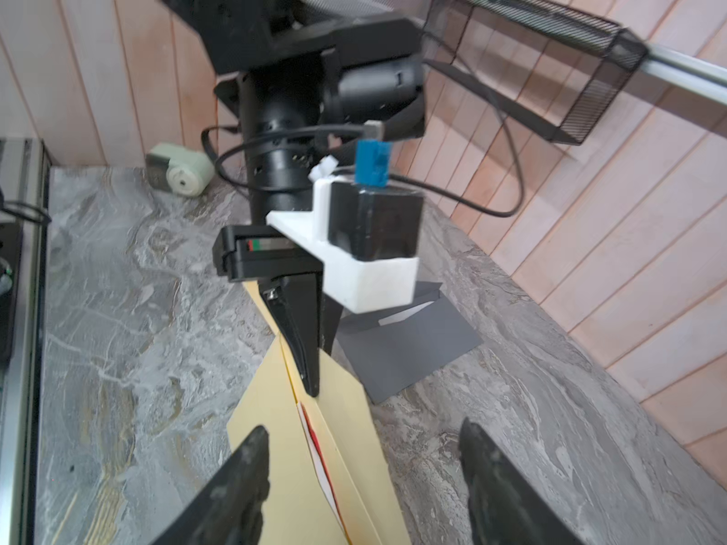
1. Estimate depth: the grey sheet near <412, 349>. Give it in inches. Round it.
The camera is separated from the grey sheet near <412, 349> by 17 in.
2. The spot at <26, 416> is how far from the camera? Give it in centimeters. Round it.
From the viewpoint of this photo, the spot at <26, 416> is 28 cm away.
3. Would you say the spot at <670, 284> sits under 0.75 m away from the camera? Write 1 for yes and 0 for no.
1
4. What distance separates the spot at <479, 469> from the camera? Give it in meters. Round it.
The spot at <479, 469> sits 0.08 m from the camera.
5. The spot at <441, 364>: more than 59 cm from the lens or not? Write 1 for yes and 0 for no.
0
